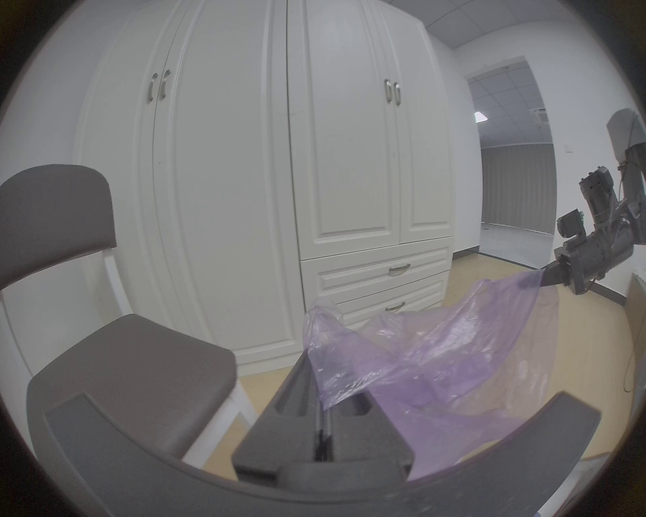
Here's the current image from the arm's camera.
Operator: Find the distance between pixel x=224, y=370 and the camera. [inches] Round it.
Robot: 7 in
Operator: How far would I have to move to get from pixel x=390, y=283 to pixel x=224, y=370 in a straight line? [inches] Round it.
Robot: 26 in
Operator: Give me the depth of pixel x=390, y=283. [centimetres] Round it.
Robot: 68 cm
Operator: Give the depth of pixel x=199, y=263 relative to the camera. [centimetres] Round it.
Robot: 44 cm
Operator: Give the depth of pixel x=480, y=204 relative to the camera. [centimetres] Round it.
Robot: 170 cm
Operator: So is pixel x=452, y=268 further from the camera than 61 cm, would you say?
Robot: Yes
